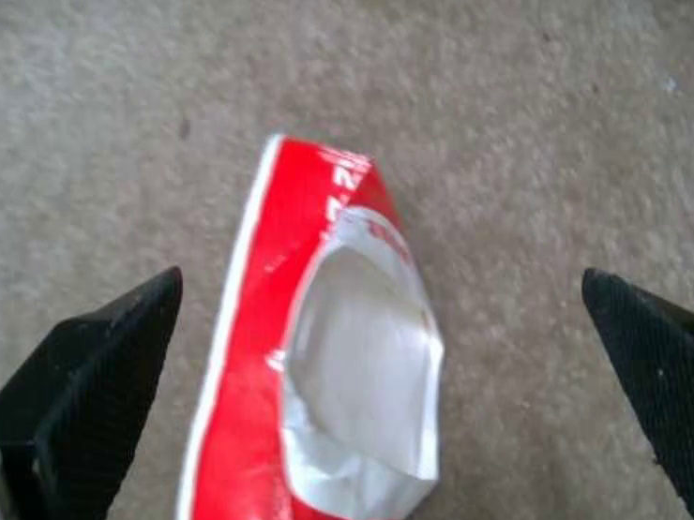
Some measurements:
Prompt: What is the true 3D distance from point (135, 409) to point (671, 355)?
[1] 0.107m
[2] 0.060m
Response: 1

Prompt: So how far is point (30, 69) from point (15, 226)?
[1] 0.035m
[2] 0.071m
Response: 2

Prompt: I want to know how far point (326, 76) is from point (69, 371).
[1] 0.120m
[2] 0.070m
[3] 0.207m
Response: 3

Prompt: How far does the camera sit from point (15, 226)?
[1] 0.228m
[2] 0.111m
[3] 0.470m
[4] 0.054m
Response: 1

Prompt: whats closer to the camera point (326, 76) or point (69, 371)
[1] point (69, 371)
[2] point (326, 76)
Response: 1

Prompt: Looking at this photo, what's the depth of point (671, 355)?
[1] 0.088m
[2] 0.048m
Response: 1

